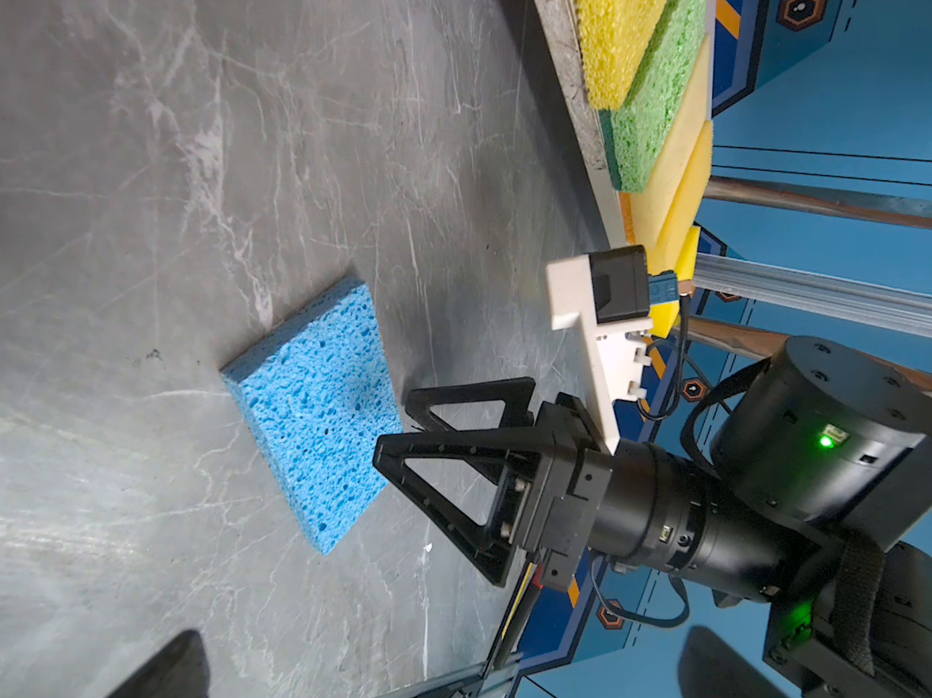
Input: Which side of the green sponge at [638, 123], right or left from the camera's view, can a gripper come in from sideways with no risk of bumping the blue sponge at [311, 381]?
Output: Right
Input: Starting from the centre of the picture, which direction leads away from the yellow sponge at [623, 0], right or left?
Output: Left
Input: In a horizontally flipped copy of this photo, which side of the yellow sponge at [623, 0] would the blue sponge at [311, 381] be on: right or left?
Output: Right
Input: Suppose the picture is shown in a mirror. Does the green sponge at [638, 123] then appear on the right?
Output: No
